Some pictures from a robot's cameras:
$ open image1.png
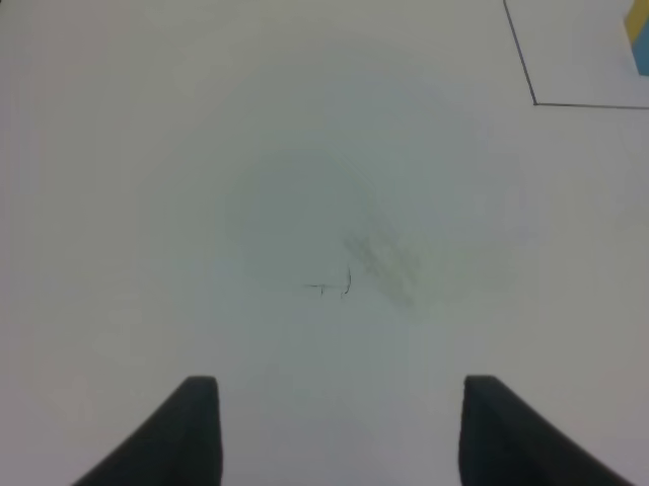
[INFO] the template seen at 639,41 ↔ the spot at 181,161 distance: 42.4 cm.
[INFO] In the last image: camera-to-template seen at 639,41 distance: 56.6 cm.
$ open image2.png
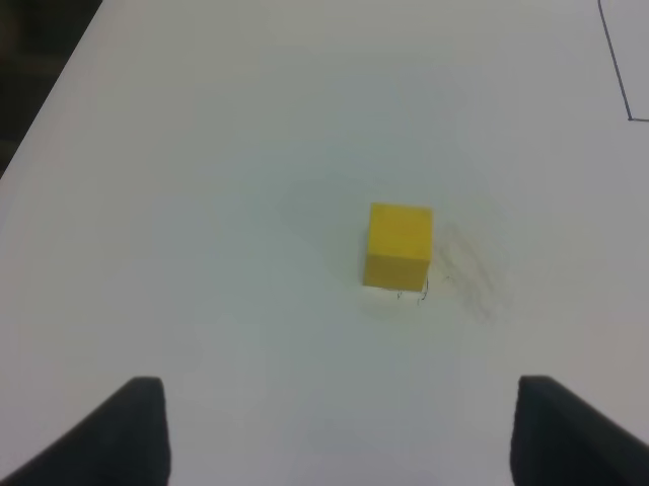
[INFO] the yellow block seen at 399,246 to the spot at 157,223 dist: 17.7 cm.
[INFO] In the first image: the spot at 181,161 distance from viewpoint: 46.8 cm.
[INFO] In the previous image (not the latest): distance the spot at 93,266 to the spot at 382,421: 21.2 cm.
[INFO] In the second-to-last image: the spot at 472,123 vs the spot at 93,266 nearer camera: The spot at 93,266.
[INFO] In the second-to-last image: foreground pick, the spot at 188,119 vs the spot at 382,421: The spot at 382,421.
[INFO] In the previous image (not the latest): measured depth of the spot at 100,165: 46.2 cm.
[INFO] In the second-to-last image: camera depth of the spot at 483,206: 45.8 cm.
